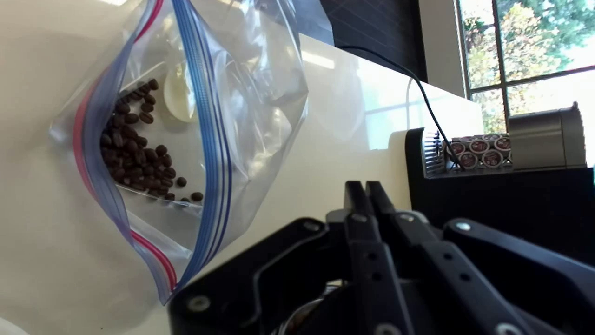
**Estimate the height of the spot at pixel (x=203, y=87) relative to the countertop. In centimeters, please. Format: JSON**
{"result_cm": 9.5}

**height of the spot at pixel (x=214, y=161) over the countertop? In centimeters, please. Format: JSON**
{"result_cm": 9.5}

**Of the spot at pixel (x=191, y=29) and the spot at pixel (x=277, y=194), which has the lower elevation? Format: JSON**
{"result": "spot at pixel (x=277, y=194)"}

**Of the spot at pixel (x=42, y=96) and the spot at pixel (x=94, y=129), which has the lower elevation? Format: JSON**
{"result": "spot at pixel (x=42, y=96)"}

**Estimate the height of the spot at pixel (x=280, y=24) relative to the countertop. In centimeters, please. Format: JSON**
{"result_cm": 6.2}

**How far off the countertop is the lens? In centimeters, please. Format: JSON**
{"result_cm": 25.5}

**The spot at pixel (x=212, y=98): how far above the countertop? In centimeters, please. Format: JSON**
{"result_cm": 9.6}

